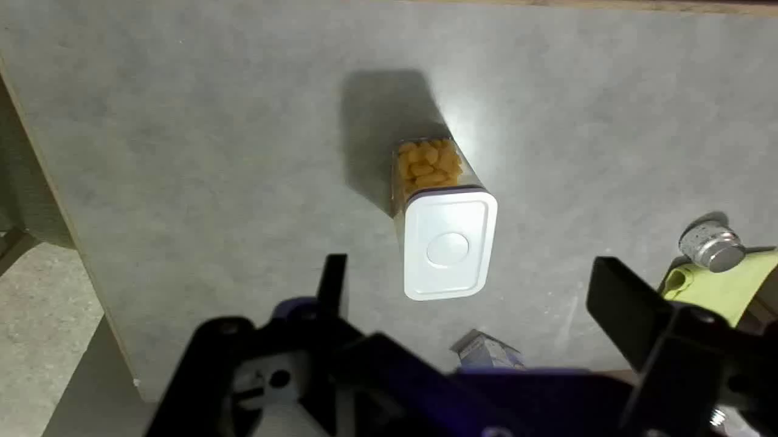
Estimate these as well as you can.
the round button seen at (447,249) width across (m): 0.051
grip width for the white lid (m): 0.106
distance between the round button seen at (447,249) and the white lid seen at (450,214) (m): 0.050
